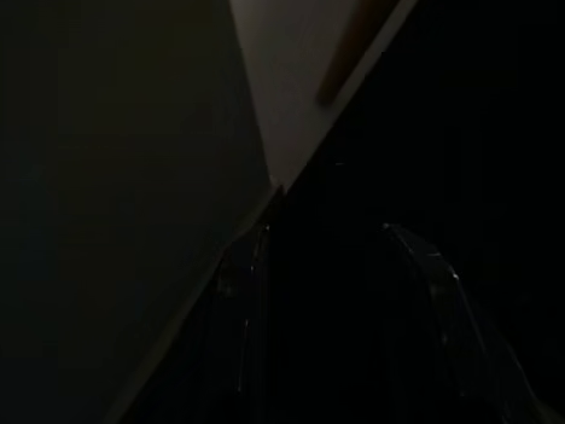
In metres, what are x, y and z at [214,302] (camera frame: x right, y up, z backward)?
(-0.011, -0.015, -0.080)

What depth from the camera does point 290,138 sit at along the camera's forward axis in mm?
732

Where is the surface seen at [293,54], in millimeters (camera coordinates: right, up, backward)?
(18, 249, -752)

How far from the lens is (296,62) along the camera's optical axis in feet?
2.46

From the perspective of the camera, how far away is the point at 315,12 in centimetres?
75.8

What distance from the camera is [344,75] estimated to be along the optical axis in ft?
2.06

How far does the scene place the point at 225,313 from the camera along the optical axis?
0.08 m

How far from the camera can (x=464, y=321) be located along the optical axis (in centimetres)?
7.5

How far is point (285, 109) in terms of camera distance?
0.74 meters

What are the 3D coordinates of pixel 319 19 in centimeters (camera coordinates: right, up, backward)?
(5.9, 30.8, -75.6)

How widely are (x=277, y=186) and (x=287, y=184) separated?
0.10 metres

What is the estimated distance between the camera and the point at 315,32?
75.3 cm

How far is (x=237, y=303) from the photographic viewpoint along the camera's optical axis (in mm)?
80
